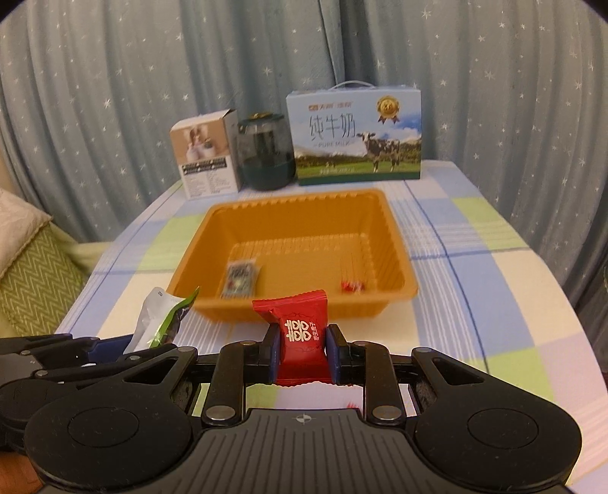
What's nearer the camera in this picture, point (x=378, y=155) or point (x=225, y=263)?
point (x=225, y=263)
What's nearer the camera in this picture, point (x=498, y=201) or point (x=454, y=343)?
point (x=454, y=343)
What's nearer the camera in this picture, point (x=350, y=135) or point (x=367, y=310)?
point (x=367, y=310)
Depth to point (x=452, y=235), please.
41.6 centimeters
